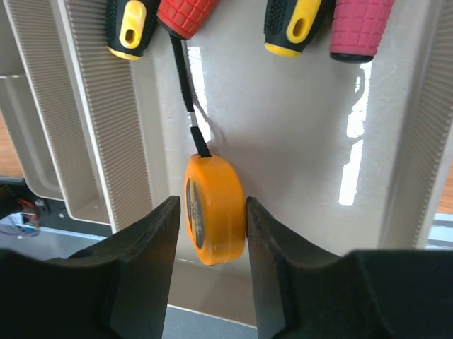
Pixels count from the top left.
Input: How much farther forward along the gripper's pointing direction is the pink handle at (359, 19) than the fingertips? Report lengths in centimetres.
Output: 3.3cm.
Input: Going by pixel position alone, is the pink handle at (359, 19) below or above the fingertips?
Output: Above.
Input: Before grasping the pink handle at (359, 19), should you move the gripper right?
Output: Yes.
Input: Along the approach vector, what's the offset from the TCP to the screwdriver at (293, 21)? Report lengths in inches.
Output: 1.5in.
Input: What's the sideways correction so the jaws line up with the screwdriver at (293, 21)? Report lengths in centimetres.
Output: Right by 3.5cm.
